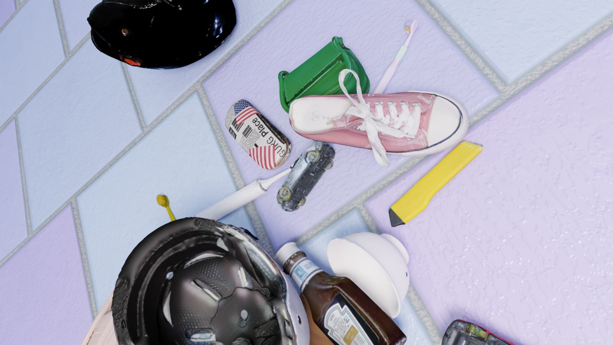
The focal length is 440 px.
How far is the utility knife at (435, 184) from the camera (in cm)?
57.5
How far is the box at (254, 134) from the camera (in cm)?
73.5
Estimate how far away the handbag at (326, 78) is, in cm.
68.2
